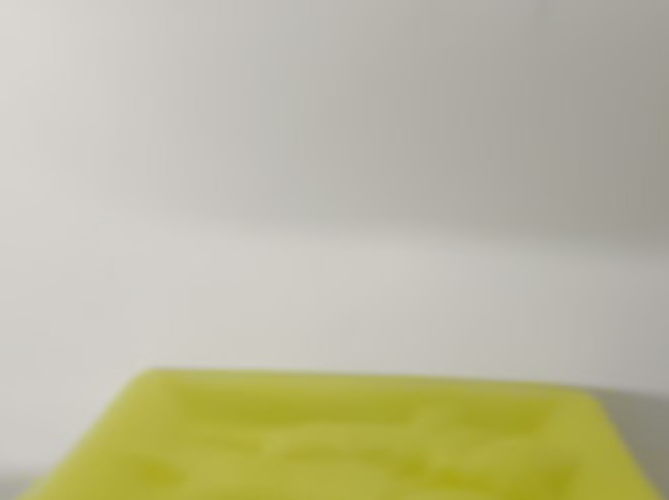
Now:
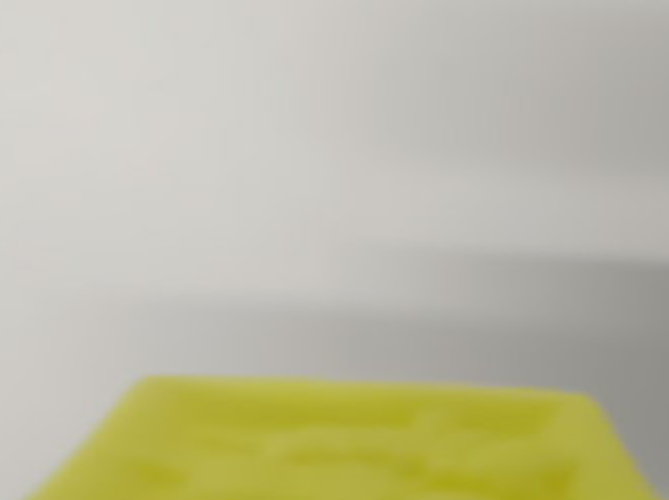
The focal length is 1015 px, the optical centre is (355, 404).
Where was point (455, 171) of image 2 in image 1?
[555, 238]
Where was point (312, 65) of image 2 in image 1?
[246, 7]
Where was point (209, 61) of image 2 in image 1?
out of view
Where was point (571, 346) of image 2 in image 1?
out of view
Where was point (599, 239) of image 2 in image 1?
out of view
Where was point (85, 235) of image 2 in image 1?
out of view
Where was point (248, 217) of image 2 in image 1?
[117, 332]
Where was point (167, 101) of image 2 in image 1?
out of view
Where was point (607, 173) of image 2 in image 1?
out of view
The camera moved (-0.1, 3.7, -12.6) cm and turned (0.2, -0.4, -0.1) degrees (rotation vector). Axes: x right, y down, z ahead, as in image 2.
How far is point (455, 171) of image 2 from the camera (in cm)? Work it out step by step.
In image 1: (555, 238)
Lens distortion: small
Without the rotation = (555, 238) rotated by (-0.2, 0.4, 0.1) degrees = (563, 242)
Parallax in x = 563 - 455 = 108 px
Pixels from centre = 563 - 355 = 208 px
Depth = (focal length * move right - pixels from centre * move ahead) / parallax = (1015 * (-0.1) - 208 * (-12.6)) / 108 = (-101.5 - (-2620.8)) / 108 = 2519.3 / 108 = 23.3 cm
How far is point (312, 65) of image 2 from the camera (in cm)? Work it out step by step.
In image 1: (246, 7)
Lens distortion: small
Without the rotation = (246, 7) rotated by (-0.2, 0.4, 0.1) degrees = (254, 11)
Parallax in x = 254 - 312 = -58 px
Pixels from centre = 254 - 355 = -101 px
Depth = (focal length * move right - pixels from centre * move ahead) / parallax = (1015 * (-0.1) - (-101) * (-12.6)) / (-58) = (-101.5 - 1272.6) / (-58) = -1374.1 / (-58) = 23.7 cm
